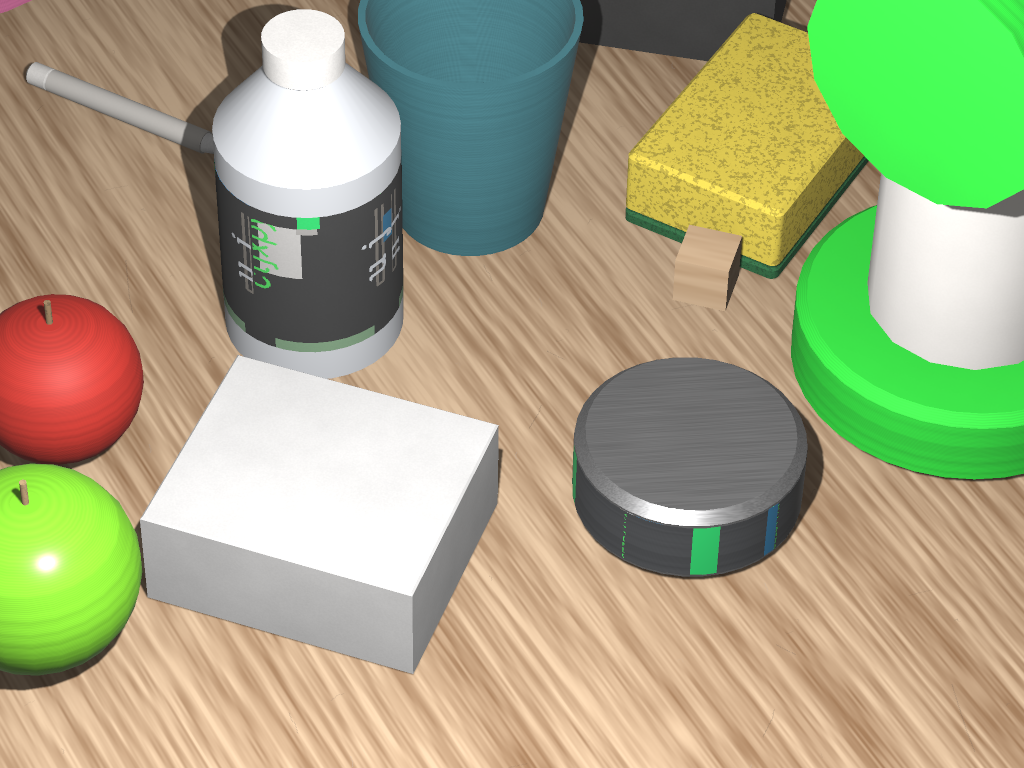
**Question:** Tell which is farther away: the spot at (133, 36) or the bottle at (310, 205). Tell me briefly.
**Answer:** Looks like the spot at (133, 36).

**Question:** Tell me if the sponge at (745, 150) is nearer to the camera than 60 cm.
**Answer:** No

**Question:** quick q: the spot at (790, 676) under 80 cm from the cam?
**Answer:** No

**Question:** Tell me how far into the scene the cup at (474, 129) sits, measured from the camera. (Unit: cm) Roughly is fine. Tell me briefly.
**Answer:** Maybe 125 cm.

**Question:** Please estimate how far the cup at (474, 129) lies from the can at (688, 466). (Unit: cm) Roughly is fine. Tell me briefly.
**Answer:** I get 16 cm.

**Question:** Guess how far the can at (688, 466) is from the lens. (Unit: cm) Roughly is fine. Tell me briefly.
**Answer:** It's 118 cm away.

